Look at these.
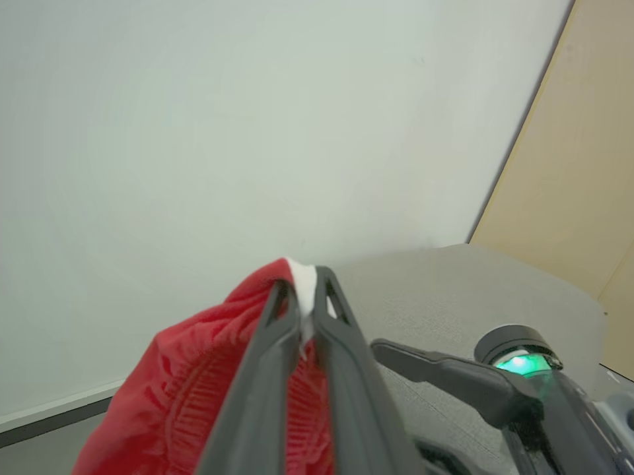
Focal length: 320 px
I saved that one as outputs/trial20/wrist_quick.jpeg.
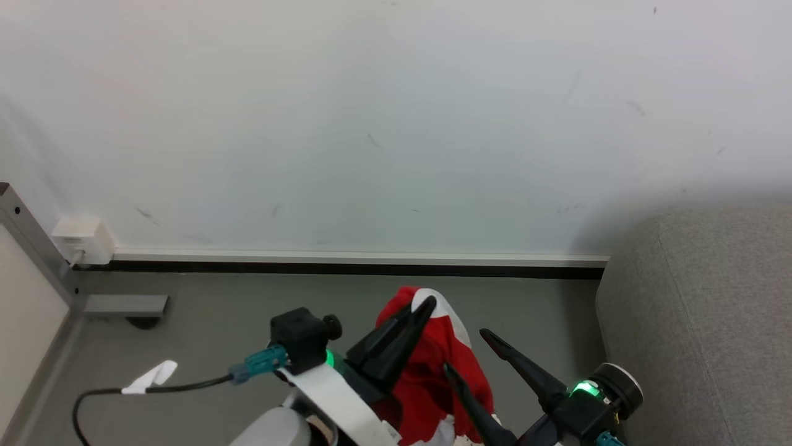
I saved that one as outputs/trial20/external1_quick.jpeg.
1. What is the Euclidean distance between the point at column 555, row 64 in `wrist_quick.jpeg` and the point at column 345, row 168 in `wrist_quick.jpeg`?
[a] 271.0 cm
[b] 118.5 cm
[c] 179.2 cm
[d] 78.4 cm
b
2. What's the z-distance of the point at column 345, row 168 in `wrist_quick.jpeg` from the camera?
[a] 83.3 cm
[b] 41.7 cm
a
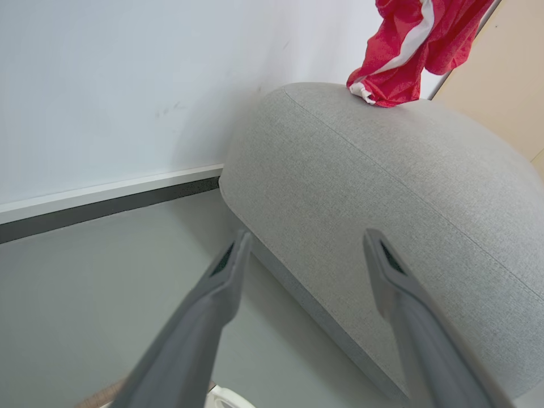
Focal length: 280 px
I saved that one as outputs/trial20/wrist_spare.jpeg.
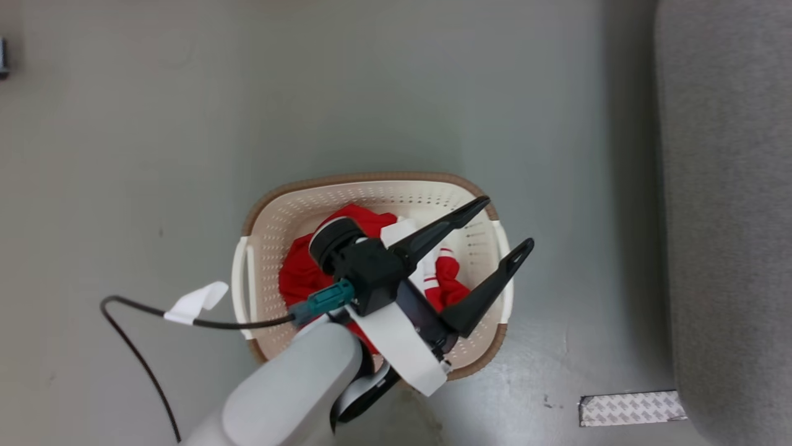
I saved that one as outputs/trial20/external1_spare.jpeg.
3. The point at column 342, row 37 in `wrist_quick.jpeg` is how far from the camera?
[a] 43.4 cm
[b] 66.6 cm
b
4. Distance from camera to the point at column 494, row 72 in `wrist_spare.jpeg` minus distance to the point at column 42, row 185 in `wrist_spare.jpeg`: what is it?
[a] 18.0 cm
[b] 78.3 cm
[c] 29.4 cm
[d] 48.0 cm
b
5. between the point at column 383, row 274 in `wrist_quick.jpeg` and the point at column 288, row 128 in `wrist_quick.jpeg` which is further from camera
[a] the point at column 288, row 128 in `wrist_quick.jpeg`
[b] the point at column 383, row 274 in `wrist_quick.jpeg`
b
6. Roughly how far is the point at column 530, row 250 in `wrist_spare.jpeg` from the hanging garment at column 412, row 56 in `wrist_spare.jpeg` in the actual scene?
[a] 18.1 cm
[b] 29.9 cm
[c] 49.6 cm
b
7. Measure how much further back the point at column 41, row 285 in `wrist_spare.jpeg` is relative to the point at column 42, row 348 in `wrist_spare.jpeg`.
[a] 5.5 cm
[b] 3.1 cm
a
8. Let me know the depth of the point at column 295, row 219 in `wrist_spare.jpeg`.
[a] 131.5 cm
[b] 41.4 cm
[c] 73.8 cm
b
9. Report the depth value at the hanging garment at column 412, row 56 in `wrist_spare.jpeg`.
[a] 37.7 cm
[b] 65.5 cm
a
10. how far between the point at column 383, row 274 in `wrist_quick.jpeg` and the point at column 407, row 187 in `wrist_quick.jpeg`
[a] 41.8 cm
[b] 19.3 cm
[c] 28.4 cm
a
